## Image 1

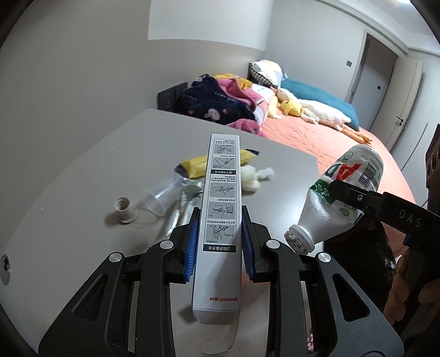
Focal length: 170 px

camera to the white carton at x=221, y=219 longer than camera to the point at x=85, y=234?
no
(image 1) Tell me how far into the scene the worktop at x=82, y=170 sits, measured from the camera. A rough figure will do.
It's about 26 centimetres away.
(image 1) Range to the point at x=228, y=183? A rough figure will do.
The camera is 12 centimetres from the point at x=228, y=183.
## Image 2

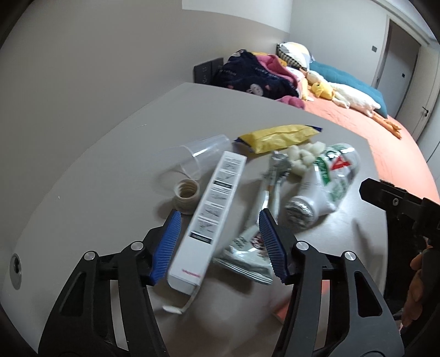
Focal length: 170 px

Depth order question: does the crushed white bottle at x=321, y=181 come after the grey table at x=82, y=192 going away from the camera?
no
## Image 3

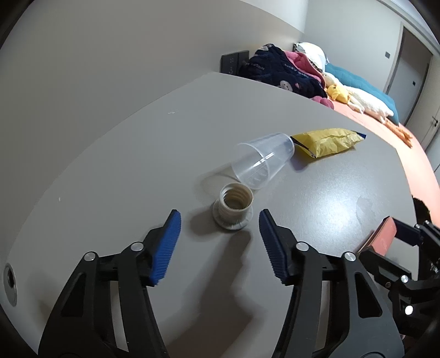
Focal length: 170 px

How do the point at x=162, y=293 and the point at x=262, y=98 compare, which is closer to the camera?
Closer: the point at x=162, y=293
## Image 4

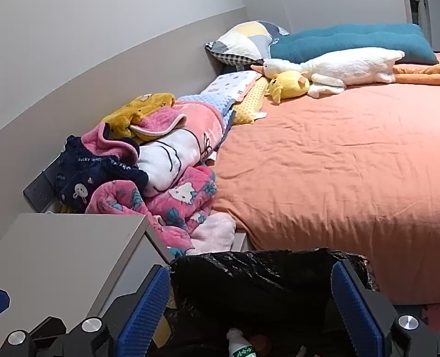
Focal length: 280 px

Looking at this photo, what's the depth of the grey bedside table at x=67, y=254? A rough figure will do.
Somewhere near 41 centimetres.
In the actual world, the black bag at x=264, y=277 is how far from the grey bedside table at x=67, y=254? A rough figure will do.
The distance is about 32 centimetres.
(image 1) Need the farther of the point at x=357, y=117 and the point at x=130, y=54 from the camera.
The point at x=357, y=117 lies farther out.
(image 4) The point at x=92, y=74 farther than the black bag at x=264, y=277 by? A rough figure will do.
Estimated 50 centimetres.
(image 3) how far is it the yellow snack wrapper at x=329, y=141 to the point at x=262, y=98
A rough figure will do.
Best guess: 15 centimetres.
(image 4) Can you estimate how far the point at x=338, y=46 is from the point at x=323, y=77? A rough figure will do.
That's roughly 35 centimetres.
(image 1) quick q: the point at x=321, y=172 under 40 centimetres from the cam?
no
